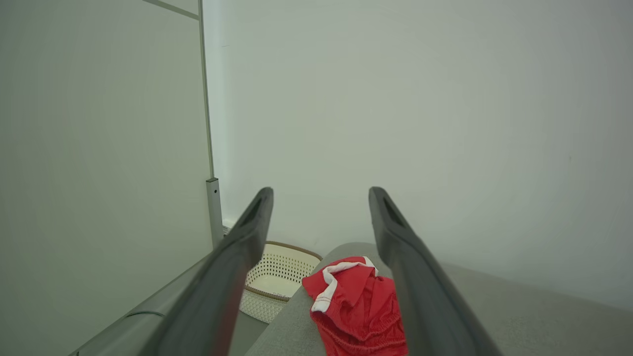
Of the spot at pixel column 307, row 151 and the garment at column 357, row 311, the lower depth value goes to the garment at column 357, row 311.
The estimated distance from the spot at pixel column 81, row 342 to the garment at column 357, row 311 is 0.695 meters.
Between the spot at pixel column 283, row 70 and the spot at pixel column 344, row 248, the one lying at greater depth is the spot at pixel column 283, row 70.
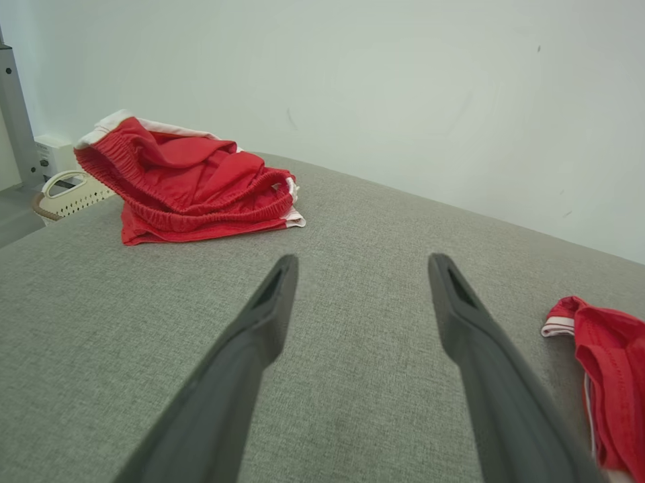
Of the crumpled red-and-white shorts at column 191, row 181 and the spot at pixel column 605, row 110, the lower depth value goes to the crumpled red-and-white shorts at column 191, row 181.
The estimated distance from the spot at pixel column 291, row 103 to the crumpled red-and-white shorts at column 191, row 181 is 0.375 meters.
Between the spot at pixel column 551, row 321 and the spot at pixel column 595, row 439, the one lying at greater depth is the spot at pixel column 551, row 321.
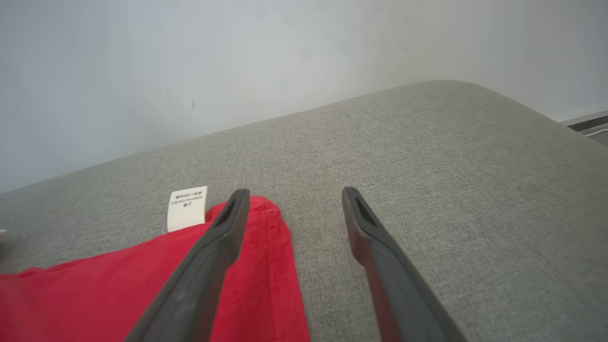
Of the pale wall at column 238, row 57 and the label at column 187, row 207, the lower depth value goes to the label.
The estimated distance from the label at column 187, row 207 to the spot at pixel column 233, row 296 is 0.062 meters.
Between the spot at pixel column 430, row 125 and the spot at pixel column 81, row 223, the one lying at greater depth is the spot at pixel column 430, row 125.
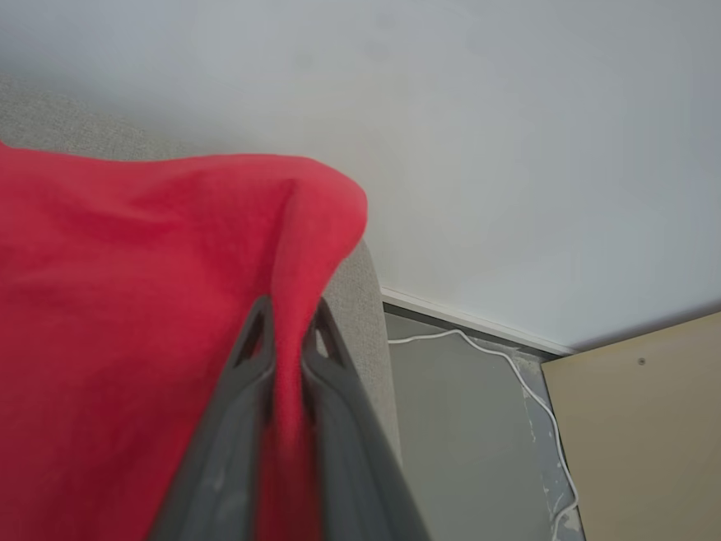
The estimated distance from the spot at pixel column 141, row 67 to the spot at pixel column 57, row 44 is 0.081 meters.
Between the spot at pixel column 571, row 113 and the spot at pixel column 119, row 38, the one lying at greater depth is the spot at pixel column 571, row 113.
